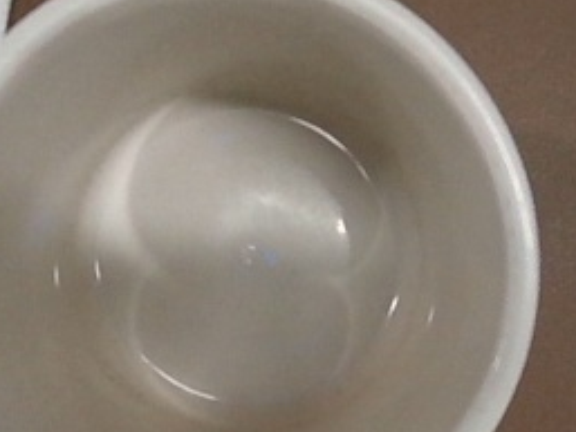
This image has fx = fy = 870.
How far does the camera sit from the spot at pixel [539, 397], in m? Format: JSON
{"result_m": 0.212}
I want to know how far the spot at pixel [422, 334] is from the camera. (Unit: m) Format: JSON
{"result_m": 0.177}
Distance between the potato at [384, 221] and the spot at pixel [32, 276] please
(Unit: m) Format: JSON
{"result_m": null}
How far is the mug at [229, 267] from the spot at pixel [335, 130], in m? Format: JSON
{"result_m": 0.039}
